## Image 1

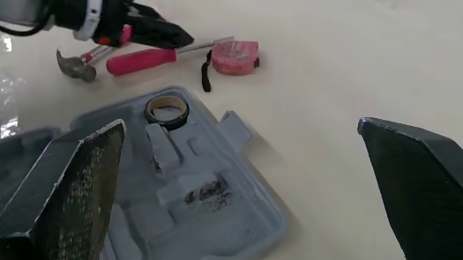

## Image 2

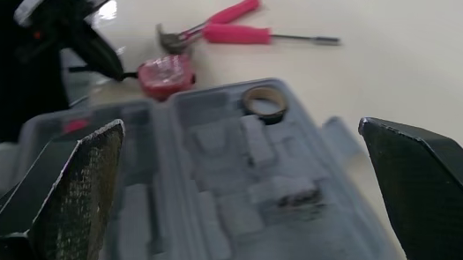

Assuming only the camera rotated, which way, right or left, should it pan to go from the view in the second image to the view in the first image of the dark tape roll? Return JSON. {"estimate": "right"}
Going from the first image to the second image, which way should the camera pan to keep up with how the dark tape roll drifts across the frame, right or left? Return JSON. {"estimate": "right"}
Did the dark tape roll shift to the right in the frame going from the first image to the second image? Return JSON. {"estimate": "yes"}
